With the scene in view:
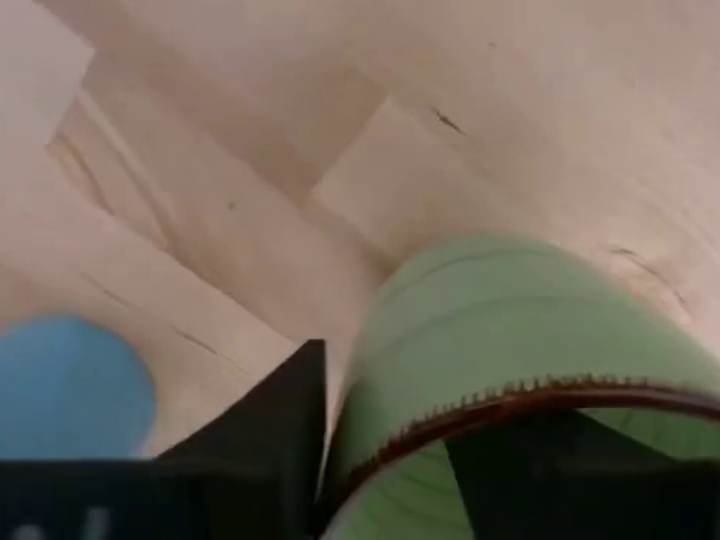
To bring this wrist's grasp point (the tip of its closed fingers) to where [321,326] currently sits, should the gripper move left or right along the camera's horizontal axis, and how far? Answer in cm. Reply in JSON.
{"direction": "left", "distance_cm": 2.1}

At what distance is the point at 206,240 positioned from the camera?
0.173m

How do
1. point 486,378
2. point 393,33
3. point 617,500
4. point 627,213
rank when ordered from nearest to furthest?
1. point 617,500
2. point 486,378
3. point 393,33
4. point 627,213

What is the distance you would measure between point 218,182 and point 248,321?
55mm

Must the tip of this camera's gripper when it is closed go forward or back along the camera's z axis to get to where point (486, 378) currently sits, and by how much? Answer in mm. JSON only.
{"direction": "back", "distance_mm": 25}

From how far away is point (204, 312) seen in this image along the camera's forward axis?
185mm

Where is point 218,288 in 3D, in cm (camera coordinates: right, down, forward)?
(-5.3, 0.7, 18.1)

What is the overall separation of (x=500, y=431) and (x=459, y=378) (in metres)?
0.014

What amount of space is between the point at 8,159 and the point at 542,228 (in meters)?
0.185

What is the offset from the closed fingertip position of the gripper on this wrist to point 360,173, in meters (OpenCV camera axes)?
(-0.006, -0.051, 0.052)

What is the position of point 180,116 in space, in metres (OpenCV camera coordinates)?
(-0.058, -0.050, 0.155)

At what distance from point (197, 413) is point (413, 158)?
13.9 centimetres

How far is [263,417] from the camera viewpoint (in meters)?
0.068

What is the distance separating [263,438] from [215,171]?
12.0cm

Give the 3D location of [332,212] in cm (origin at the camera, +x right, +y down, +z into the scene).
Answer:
(-1.0, -2.0, 16.7)

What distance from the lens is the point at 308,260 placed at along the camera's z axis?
0.175 m

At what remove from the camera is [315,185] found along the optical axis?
0.536ft

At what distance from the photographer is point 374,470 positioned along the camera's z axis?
83 millimetres

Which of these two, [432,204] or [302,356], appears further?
[432,204]

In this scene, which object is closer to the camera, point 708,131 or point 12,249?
point 708,131

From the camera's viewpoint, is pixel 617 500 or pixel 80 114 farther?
pixel 80 114

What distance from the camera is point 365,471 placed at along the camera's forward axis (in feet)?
0.275

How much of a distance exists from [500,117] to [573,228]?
0.046m

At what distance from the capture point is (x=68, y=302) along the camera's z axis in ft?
0.609

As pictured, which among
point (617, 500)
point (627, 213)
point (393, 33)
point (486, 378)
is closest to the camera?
point (617, 500)

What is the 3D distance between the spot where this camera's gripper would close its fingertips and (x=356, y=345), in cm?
6.7

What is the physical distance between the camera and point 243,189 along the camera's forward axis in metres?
0.165
